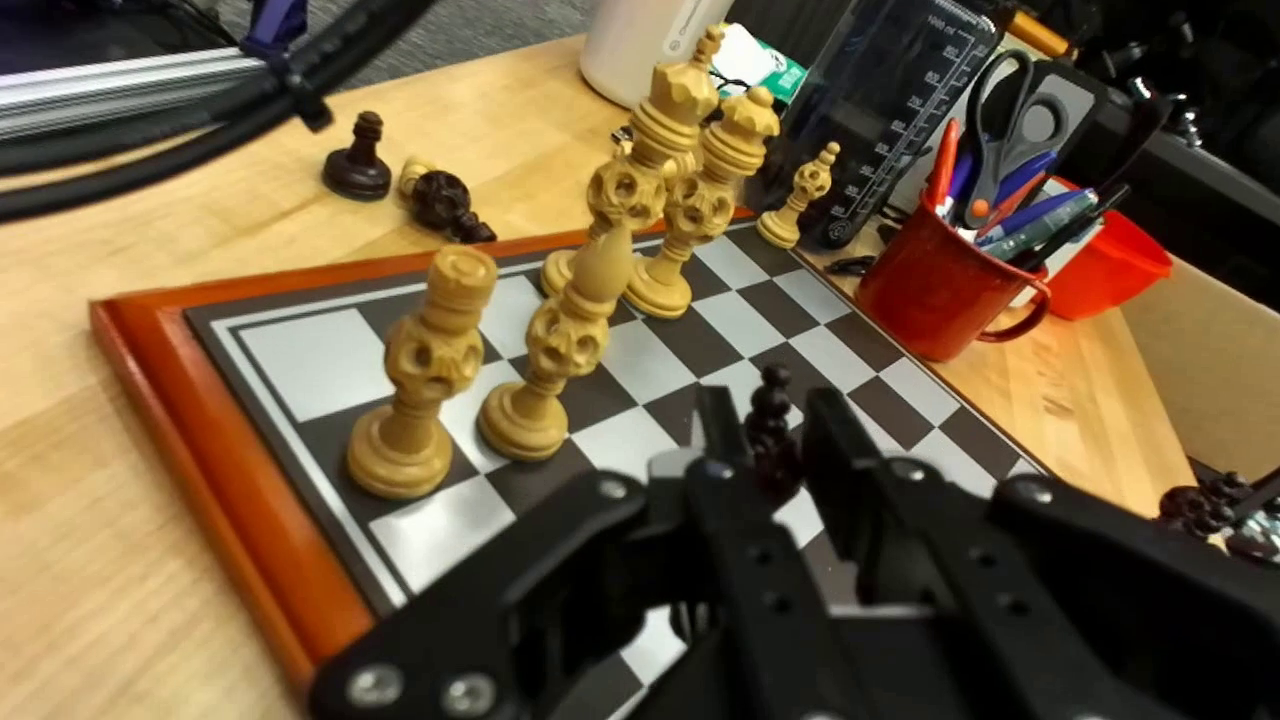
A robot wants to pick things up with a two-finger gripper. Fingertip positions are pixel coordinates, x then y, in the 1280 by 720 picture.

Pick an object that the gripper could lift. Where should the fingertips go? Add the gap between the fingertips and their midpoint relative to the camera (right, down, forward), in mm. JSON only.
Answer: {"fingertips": [[339, 334], [515, 392]], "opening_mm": 46, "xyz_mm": [-55, 1, 190]}

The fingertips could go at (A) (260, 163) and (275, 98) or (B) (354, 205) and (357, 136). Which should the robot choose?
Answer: B

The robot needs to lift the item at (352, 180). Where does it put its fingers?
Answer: [[295, 161], [419, 174]]

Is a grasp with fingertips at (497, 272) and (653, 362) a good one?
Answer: Yes

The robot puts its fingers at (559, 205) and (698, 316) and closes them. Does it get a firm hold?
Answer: No

